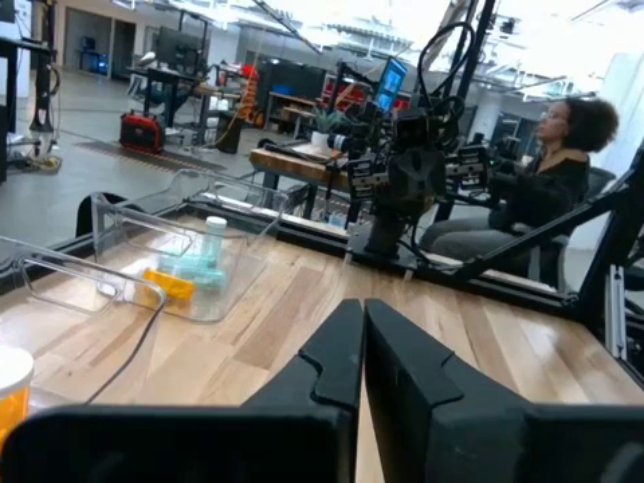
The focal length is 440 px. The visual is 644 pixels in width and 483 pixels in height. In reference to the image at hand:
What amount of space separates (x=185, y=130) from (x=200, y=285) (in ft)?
17.26

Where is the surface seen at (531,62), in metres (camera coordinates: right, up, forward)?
(2.150, 1.832, 4.394)

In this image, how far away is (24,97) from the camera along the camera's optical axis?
160.63 inches

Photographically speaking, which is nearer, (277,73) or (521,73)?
(521,73)

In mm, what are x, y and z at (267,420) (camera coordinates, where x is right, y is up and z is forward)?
(-4, -15, 36)

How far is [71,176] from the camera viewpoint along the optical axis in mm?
3771

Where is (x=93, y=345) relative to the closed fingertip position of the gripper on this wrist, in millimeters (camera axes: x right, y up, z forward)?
(-221, -75, 288)

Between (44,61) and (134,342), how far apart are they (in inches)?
175.36

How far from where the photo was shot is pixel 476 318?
0.66 m

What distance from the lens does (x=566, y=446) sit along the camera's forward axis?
0.117ft

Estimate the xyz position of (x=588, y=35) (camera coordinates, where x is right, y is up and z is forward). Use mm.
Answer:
(2613, 2019, 4192)

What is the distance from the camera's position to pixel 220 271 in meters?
0.47

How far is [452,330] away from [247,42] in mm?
5145

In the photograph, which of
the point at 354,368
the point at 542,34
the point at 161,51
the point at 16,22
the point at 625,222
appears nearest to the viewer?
the point at 354,368

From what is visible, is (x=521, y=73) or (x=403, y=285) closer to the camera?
(x=403, y=285)

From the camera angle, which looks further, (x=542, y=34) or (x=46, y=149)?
(x=542, y=34)

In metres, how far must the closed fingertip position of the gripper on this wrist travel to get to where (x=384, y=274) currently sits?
0.66

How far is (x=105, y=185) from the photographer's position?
3750 millimetres

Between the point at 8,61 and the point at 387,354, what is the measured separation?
4656mm

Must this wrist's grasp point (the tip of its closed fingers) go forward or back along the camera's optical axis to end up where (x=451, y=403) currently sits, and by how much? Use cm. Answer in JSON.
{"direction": "back", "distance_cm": 5.0}

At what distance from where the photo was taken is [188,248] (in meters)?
0.44

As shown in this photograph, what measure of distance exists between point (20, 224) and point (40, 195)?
0.63 meters

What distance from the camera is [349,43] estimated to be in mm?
4745

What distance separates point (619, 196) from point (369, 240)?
0.41 m

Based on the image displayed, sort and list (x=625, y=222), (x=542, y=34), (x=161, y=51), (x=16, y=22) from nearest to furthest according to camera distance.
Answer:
1. (x=625, y=222)
2. (x=16, y=22)
3. (x=542, y=34)
4. (x=161, y=51)

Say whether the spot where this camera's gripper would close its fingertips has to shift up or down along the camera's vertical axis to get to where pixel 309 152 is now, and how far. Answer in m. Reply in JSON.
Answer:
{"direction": "up", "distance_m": 0.424}

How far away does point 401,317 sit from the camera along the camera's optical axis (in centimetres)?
9.2
